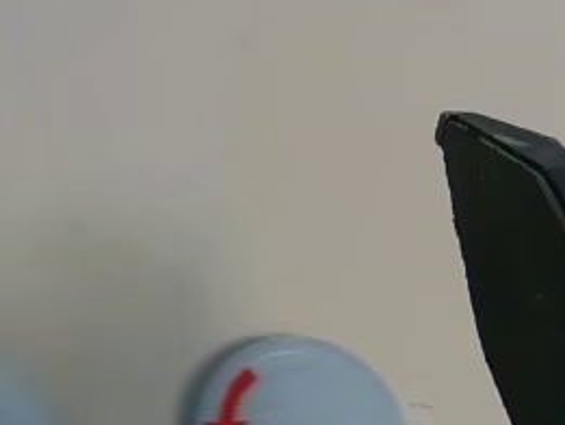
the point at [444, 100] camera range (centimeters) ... 27.7
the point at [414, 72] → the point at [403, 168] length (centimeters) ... 4.0
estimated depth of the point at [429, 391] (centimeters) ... 22.3
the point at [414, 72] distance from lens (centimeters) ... 28.3
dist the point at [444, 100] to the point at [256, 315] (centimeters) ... 9.7
